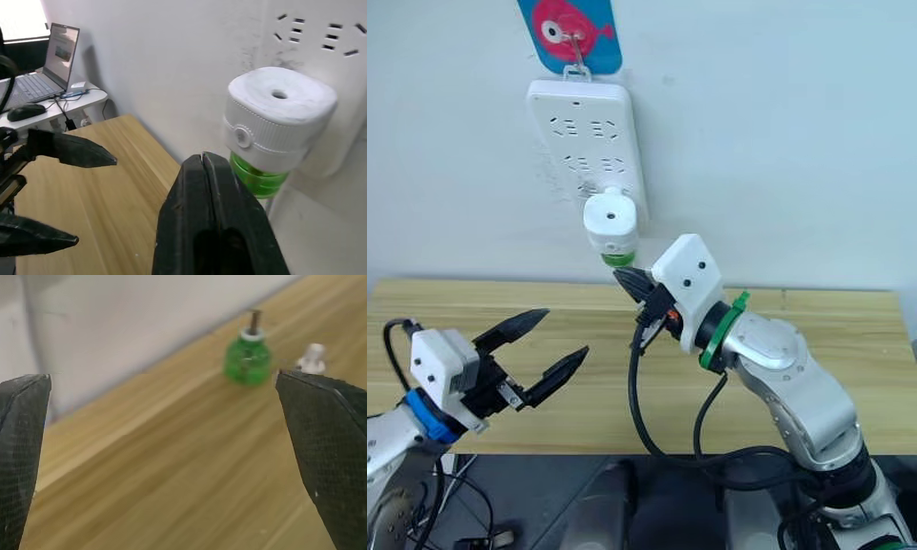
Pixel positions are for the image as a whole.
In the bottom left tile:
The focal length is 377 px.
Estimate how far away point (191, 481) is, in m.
0.288
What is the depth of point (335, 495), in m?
0.076
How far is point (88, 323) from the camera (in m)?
0.310
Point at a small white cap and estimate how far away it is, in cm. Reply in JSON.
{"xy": [312, 357], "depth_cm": 35.8}
